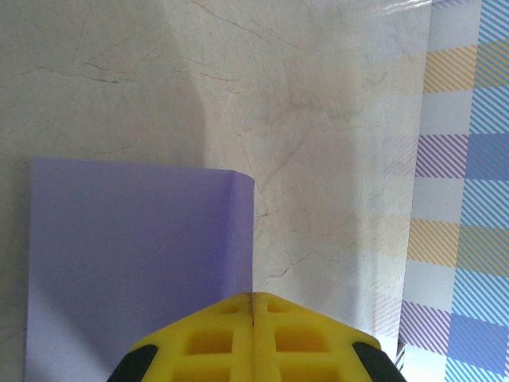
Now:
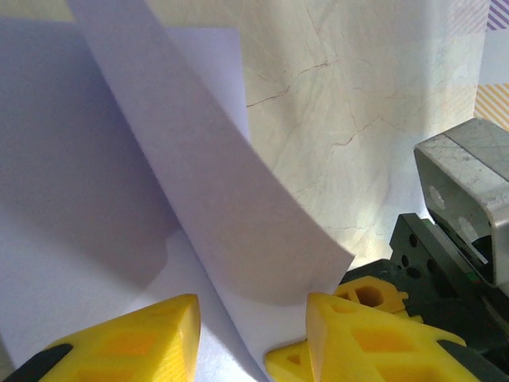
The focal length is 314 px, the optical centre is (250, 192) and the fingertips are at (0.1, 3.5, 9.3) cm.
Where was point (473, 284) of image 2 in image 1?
out of view
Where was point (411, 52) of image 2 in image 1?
[345, 200]
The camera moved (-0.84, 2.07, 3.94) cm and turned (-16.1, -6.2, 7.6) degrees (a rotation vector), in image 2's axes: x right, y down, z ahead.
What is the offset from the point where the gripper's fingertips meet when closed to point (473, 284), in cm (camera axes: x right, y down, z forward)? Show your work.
Match in image 1: out of view, so can't triangulate
Depth by eye ≈ 12.8 cm
Right of the camera ≈ 9.3 cm
Down from the camera ≈ 3.8 cm
Offset = (right, down, depth) − fingertips = (9.3, 3.8, 12.8) − (0.1, 3.5, 9.3) = (9.2, 0.3, 3.5) cm
Between the fingers? no
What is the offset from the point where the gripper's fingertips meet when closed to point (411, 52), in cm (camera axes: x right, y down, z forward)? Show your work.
Match in image 1: (345, 200)
Lens distortion: small
Without the rotation = (345, 200) rotated by (16.1, 6.2, -7.6) degrees = (382, 92)
Shift in y = 92 − 52 = 40 px
Pixels from centre = 92 − 192 = -100 px
Depth = (focal length × move down − pixels from centre × move ahead) / shift = (314 × 2.07 − (-100) × 3.94) / 40 = (649.98 − (-394)) / 40 = 1043.98 / 40 = 26.1 cm
Right of the camera ≈ 13.7 cm
Down from the camera ≈ -11.7 cm
Offset = (right, down, depth) − fingertips = (13.7, -11.7, 26.1) − (0.1, 3.5, 9.3) = (13.6, -15.2, 16.8) cm
Between the fingers? no
